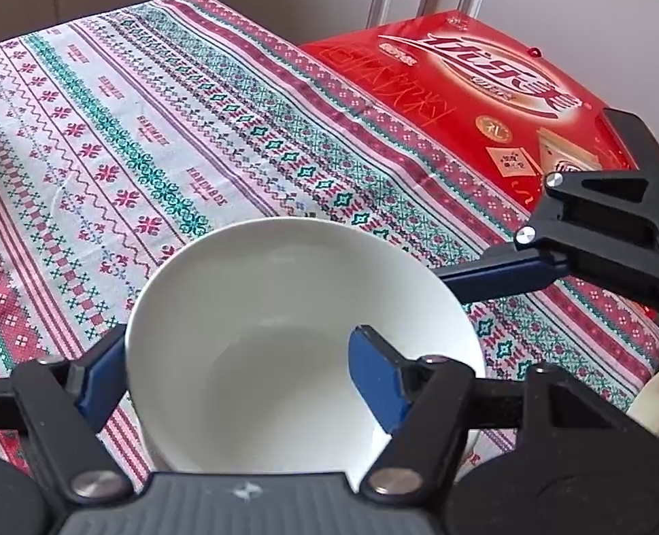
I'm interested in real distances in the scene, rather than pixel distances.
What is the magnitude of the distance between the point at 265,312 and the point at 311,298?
18 mm

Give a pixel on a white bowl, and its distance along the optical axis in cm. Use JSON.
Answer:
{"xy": [287, 302], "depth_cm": 18.4}

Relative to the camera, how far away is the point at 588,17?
1.988ft

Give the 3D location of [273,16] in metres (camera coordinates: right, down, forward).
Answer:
(-0.111, -0.548, 1.012)

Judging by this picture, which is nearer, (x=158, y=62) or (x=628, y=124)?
(x=158, y=62)

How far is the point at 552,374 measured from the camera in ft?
0.33

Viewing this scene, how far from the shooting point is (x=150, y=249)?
0.28 m

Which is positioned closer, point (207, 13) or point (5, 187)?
point (5, 187)

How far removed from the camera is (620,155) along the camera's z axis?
1.640ft

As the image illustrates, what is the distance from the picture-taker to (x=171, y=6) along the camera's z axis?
18.42 inches

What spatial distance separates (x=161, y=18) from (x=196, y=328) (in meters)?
0.42

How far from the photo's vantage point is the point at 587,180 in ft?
0.56

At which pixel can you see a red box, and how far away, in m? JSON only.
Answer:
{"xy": [491, 90], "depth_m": 0.506}

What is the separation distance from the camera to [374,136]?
0.39m

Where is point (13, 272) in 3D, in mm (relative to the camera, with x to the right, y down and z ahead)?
(-175, 7, 245)

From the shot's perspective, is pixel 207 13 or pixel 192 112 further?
pixel 207 13

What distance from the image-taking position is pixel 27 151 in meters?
0.30

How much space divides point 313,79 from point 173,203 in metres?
0.19

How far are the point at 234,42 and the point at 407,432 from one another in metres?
0.44
